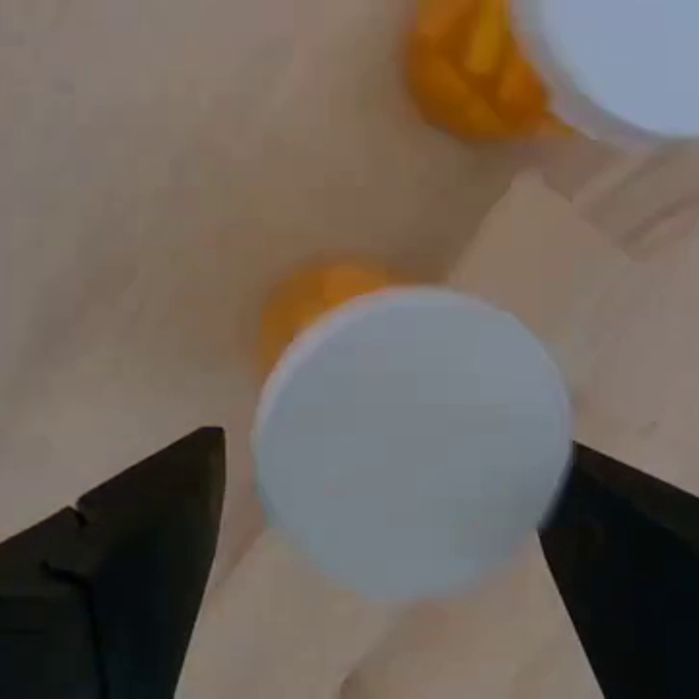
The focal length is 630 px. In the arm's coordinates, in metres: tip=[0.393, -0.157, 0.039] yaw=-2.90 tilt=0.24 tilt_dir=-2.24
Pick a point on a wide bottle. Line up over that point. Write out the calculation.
Wide bottle: at (412, 437)
Going straight down, the gripper lands at: (387, 465)
Gap right in the image ≈ -0.005 m (as if seen from straight overhead; perspective puts the point's pixel right of the landing spot)
Gap up in the image ≈ 0.015 m
Image right, in the arm's axes = (cos(yaw), sin(yaw)) = (cos(-2.90), sin(-2.90)) = (-0.971, -0.239)
Image up, in the arm's axes = (-sin(yaw), cos(yaw)) = (0.239, -0.971)
Move = gap right × image right + gap up × image up = -0.005 × (-0.971, -0.239) + 0.015 × (0.239, -0.971) = (0.008, -0.013) m
Target = tip + move = (0.393, -0.157) + (0.008, -0.013) = (0.401, -0.170) m
Distance to move = √(0.008² + (-0.013)²) = 0.015 m
Lined up already (within 0.02 m)? 0.015 < 0.02, so yes
